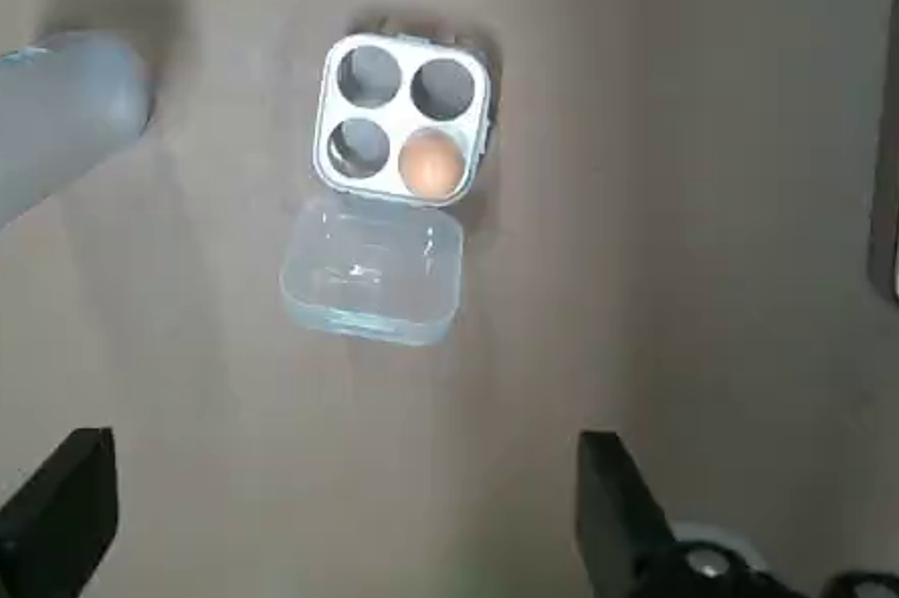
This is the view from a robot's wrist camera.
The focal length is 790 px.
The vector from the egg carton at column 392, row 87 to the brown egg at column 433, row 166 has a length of 2.5 inches.
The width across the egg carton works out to 4.2 inches.
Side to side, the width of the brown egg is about 1.6 inches.
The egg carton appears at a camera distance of 20.0 inches.
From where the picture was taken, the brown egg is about 18.9 inches away.
